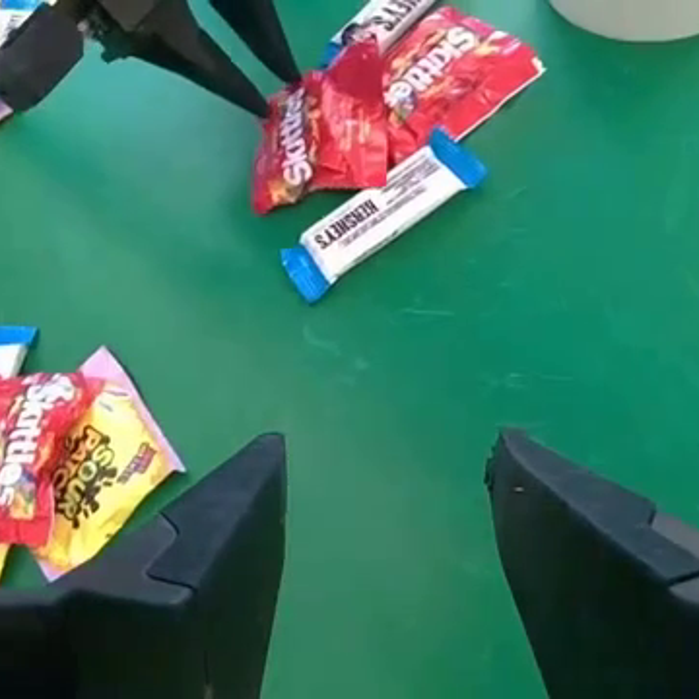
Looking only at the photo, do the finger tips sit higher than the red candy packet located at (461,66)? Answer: no
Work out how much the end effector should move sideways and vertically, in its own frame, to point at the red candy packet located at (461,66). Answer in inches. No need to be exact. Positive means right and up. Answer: [+2, +3]
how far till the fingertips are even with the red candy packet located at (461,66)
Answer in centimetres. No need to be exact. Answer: 23
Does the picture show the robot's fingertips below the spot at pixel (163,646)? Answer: no
